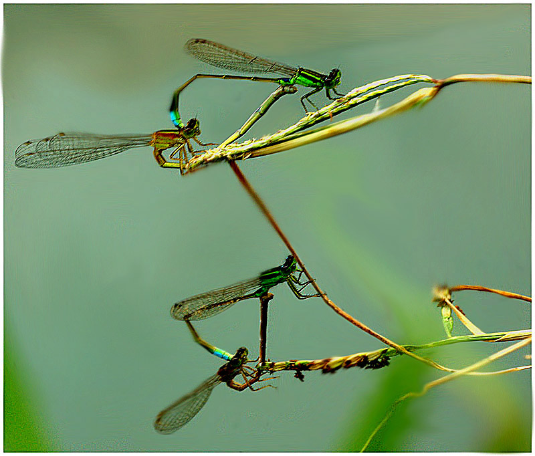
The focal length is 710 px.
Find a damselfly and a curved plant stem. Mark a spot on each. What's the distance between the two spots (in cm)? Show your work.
Damselfly: at (107, 147), depth ≈ 9.6 cm
Curved plant stem: at (313, 281), depth ≈ 8.8 cm
Offset in the image plane ≈ 3.2 cm
Depth offset = 9.6 − 8.8 = 0.8 cm
Total distance = √(offset in the image plane² + depth offset²) = √(3.2² + 0.8²) = 3.3 cm
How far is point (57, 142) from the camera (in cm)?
9.6
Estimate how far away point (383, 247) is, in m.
0.100
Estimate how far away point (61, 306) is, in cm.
9.9
